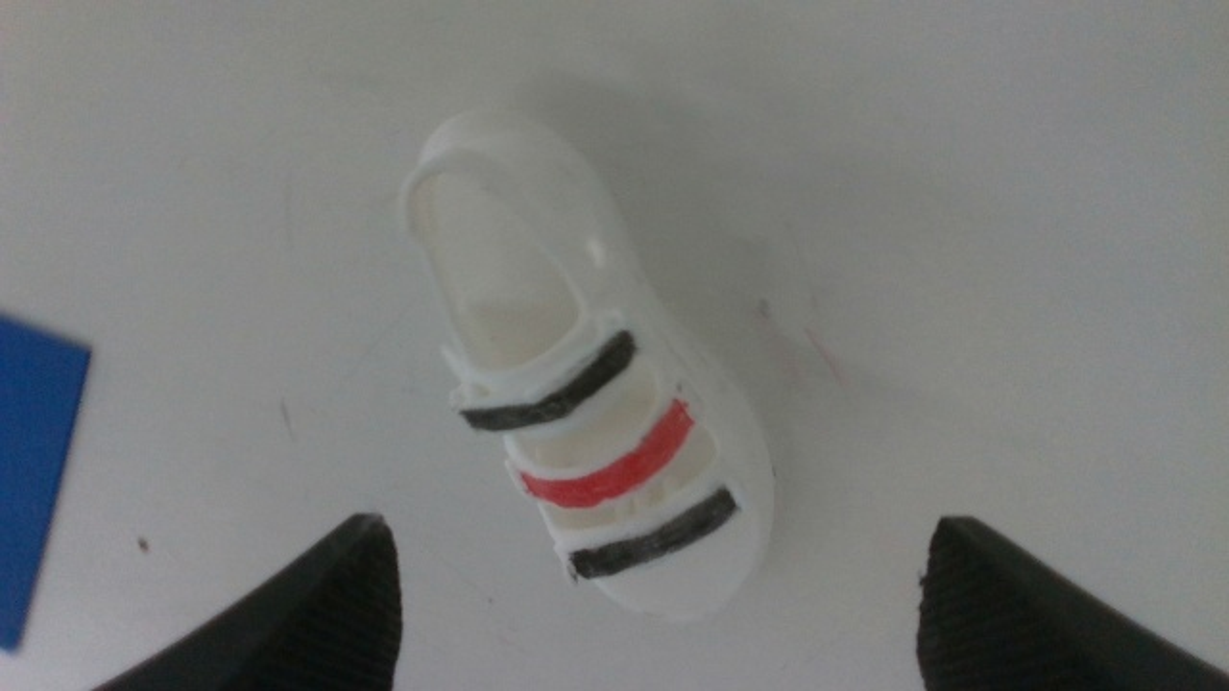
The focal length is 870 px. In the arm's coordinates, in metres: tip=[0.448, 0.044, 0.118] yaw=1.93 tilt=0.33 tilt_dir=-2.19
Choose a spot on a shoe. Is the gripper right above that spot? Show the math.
Shoe: at (611, 404)
Where the gripper would land: (713, 445)
Gap right in the picture ≈ -0.021 m
Gap up in the picture ≈ 0.012 m
Picture right, in the arm's axes = (cos(yaw), sin(yaw)) = (cos(1.93), sin(1.93)) = (-0.352, 0.936)
Picture up, in the arm's axes = (-sin(yaw), cos(yaw)) = (-0.936, -0.352)
Move = gap right · picture right + gap up · picture up = -0.021 · (-0.352, 0.936) + 0.012 · (-0.936, -0.352) = (-0.004, -0.024) m
Goal = tip + move = (0.448, 0.044) + (-0.004, -0.024) = (0.444, 0.020) m
Length of the move = √((-0.004)² + (-0.024)²) = 0.024 m
Lined up (within 0.02 m)? 0.024 ≥ 0.02, so no
